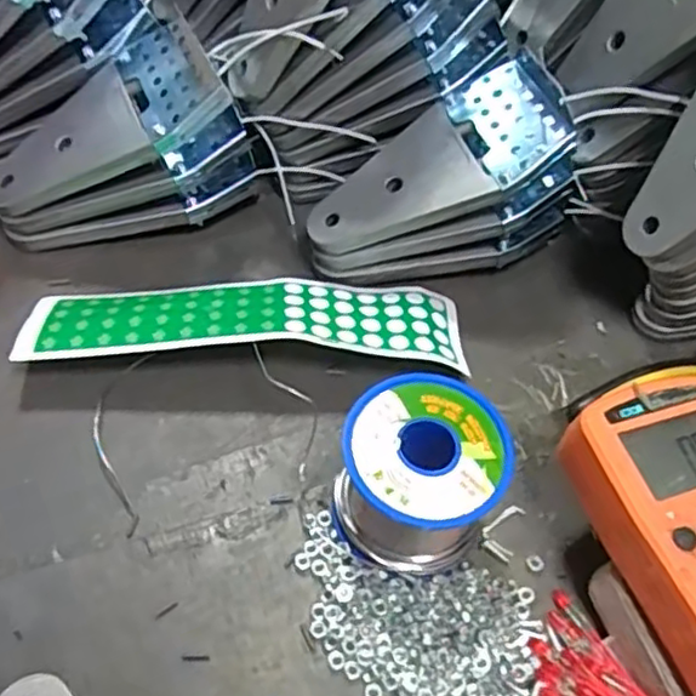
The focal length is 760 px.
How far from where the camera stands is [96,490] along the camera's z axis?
33.9 cm

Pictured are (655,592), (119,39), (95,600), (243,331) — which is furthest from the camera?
(119,39)

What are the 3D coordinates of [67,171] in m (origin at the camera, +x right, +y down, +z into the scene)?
(-0.144, -0.091, 0.389)

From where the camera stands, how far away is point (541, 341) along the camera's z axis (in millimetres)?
415

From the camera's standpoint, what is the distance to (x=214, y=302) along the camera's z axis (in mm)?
388

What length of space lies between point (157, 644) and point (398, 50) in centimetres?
30.3

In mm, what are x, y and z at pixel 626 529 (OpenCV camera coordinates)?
(101, 66, 277)

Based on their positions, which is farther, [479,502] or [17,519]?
[17,519]

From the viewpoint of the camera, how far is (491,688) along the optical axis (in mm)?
297

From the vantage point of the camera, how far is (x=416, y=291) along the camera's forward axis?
1.356 feet

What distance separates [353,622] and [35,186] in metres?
0.27

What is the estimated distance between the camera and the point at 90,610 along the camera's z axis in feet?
1.00

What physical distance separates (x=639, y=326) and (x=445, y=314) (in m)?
0.11

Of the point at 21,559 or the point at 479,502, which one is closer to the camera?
the point at 479,502

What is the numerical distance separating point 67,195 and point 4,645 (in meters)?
0.22

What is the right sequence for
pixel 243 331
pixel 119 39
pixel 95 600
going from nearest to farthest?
pixel 95 600
pixel 243 331
pixel 119 39

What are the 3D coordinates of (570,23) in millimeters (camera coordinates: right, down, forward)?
(118, -172, 408)

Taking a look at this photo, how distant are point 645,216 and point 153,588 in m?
0.28

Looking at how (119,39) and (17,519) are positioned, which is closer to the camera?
(17,519)

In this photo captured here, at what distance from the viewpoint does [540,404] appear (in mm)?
390

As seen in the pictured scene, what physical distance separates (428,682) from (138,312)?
0.22 metres

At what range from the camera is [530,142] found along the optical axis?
38.1 centimetres

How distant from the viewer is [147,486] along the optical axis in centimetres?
34.4
